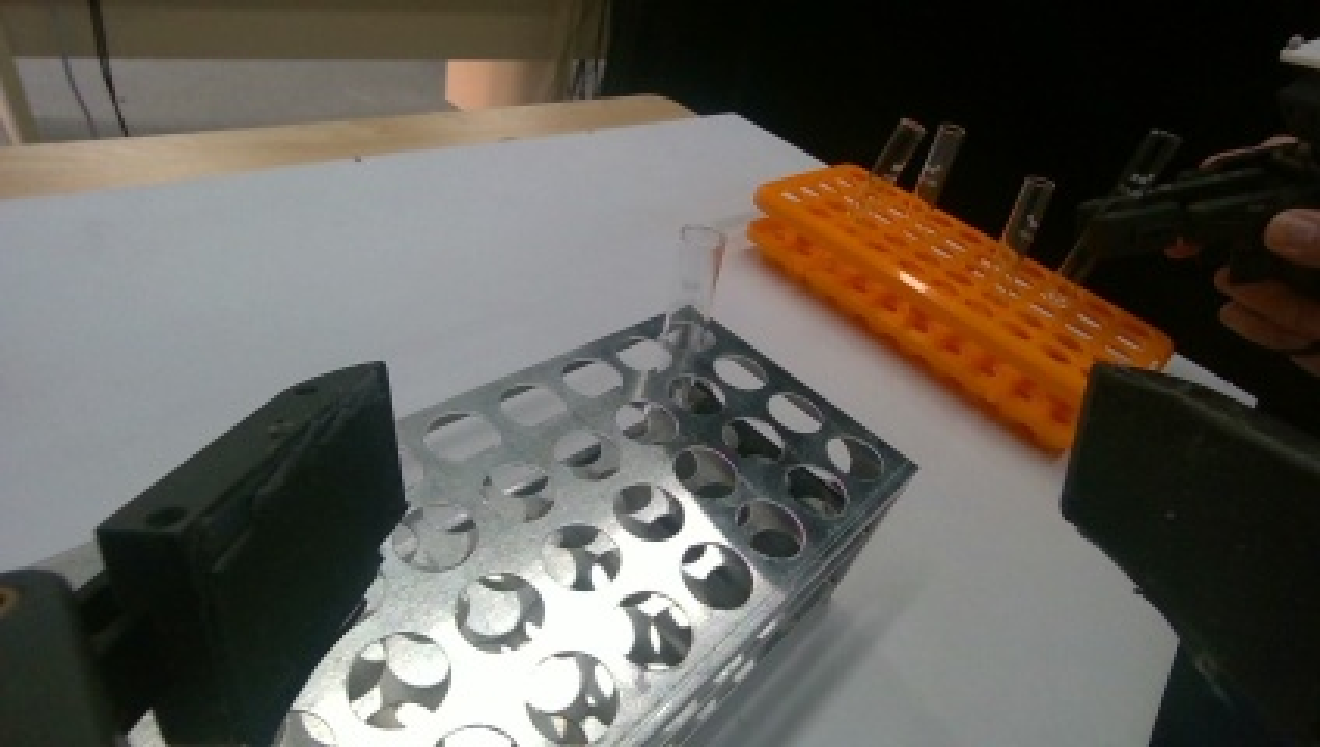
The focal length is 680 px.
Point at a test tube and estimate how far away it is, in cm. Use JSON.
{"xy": [698, 256], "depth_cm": 21.5}
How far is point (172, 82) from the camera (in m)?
1.871
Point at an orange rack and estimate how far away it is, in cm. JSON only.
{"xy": [1010, 331], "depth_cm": 36.6}
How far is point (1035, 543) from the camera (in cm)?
31.1
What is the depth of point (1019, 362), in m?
0.349
